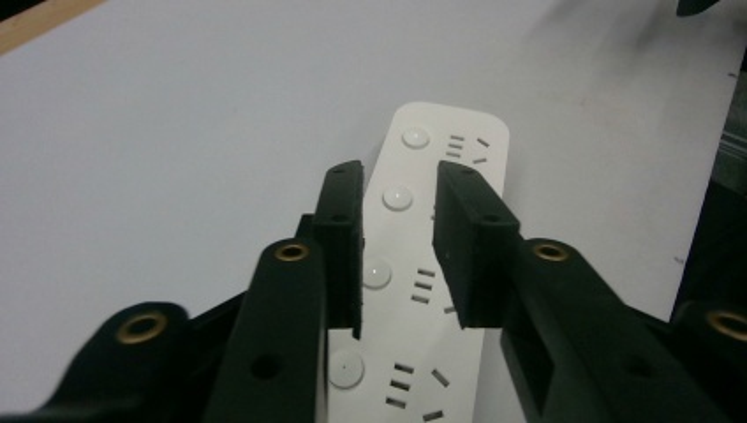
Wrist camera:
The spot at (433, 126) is 3.1 centimeters above the tabletop.
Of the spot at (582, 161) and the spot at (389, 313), the spot at (582, 161) is lower.
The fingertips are 10.2 centimeters off the tabletop.
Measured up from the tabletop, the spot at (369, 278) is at 3.1 centimeters.
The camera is 18.9 centimeters above the tabletop.
